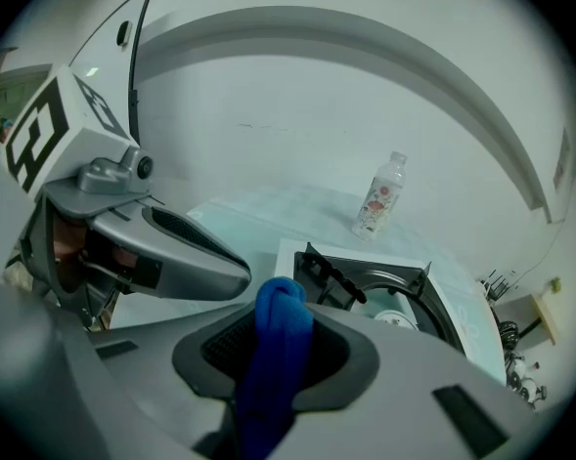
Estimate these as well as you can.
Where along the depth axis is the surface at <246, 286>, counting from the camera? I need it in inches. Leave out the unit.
3.9
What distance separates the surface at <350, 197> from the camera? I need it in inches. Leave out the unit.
25.9
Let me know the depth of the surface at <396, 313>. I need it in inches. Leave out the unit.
5.0
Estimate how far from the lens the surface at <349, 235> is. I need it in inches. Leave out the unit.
15.4
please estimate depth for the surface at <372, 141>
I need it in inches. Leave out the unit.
21.9
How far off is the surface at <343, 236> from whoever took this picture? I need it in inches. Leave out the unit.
15.0
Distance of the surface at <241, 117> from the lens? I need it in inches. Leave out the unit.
22.3
